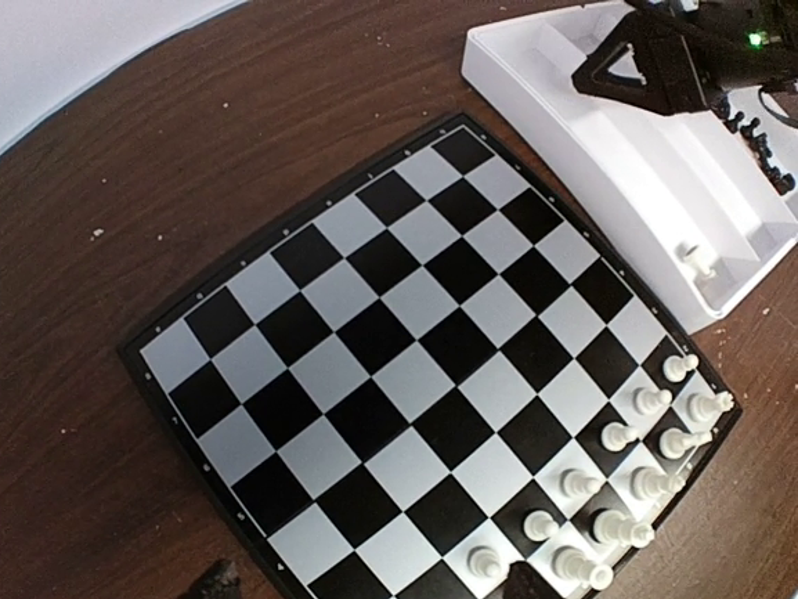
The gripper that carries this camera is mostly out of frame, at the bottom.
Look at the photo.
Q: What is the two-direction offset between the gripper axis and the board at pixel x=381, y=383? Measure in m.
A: It's 0.004 m right and 0.032 m down in the gripper's frame.
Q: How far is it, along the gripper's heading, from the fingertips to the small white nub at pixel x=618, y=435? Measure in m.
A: 0.120 m from the fingertips.
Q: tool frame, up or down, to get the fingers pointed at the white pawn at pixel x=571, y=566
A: Shift down.
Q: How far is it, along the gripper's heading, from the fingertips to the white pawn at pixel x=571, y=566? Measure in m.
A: 0.078 m from the fingertips.
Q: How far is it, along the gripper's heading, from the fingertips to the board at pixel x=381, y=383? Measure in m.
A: 0.150 m from the fingertips.
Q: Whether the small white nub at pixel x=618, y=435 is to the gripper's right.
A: yes
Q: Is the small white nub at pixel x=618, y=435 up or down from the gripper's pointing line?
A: The gripper should go down.
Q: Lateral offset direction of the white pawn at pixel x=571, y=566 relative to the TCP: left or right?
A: Right.
